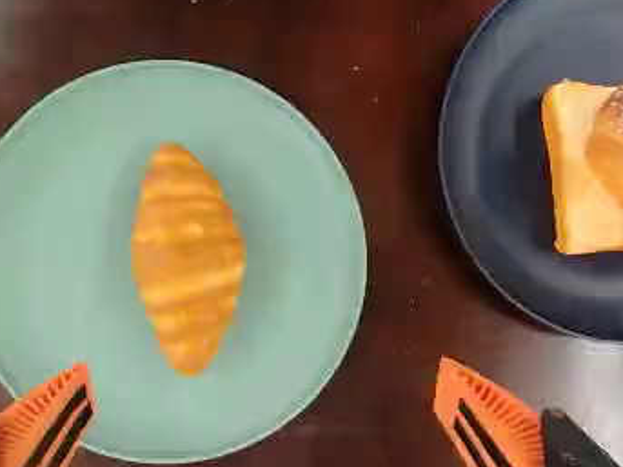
For the croissant, is its width over 4 cm? Return a boolean.
True
Taking depth into account, what's the distance between the green plate located at (x=37, y=206) and the dark plate located at (x=502, y=49) in centimetres? Just the number.
31.8
What is the real-world size of the croissant at its longest in centimetres? Just the number.
13.6
Find the depth of the toast slice. (in centimetres) Just the number.
27.0
what's the real distance the toast slice to the croissant
(in centimetres) Just the number.
25.4
